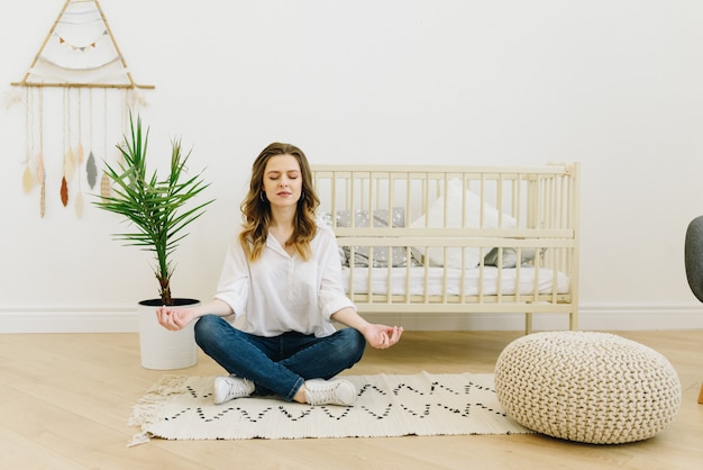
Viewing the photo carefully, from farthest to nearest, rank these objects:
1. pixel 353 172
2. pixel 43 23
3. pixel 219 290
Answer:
pixel 43 23, pixel 353 172, pixel 219 290

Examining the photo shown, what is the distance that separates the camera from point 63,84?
2.85 metres

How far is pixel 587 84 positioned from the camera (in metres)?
3.04

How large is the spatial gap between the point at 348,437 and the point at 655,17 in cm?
263

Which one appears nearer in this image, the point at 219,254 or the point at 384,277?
the point at 384,277

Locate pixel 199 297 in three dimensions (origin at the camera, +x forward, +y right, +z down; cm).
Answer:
(296, -72, 30)

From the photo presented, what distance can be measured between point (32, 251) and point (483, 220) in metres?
2.06

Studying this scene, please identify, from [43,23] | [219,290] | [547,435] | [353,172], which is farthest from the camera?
[43,23]

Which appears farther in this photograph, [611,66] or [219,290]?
[611,66]

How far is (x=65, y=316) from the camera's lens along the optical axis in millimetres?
2891

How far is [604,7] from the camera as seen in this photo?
9.91 feet

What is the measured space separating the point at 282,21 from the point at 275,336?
1.63m

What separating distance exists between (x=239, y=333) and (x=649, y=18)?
8.31 ft

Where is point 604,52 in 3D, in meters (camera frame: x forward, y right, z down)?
(3.04, 1.24, -0.89)

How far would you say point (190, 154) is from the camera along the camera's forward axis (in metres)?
2.90

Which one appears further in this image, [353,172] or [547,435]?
[353,172]

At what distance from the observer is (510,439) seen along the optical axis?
156 centimetres

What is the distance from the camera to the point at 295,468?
4.47 feet

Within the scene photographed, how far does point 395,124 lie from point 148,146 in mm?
1171

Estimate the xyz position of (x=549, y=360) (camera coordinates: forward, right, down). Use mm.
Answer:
(1530, 488, 309)

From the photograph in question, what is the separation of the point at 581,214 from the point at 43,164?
8.42 feet

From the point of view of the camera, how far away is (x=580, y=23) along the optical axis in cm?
302

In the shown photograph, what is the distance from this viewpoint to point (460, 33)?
117 inches
